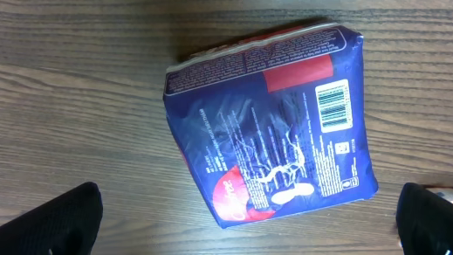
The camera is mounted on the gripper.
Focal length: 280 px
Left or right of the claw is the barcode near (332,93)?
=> Right
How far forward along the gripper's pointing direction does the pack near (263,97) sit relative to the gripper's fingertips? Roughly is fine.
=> Roughly 7 centimeters
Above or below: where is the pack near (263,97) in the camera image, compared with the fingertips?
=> Above
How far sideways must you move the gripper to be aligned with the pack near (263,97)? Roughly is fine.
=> Right: 1 centimeter
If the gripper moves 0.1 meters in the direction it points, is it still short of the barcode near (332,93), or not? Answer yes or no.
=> No
